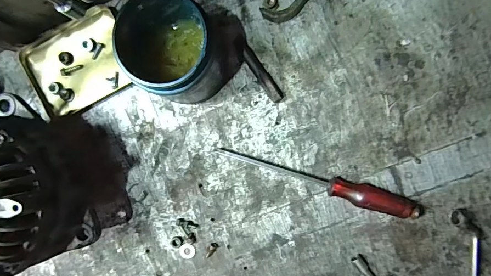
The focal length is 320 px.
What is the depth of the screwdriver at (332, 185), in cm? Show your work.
Edge pixels: (220, 153), (421, 205)
Actual size across the line of sight: about 23.6 cm
Apparent size = sqrt((421 - 220)^2 + (205 - 153)^2) = 208 px
Distance = focal length * actual size / apparent size = 320 * 23.6 / 208 = 36.3 cm
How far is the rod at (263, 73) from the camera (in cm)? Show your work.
Edge pixels: (242, 48), (280, 101)
Actual size across the line of sight: about 7.5 cm
Apparent size = sqrt((280 - 242)^2 + (101 - 48)^2) = 65 px
Distance = focal length * actual size / apparent size = 320 * 7.5 / 65 = 36.9 cm
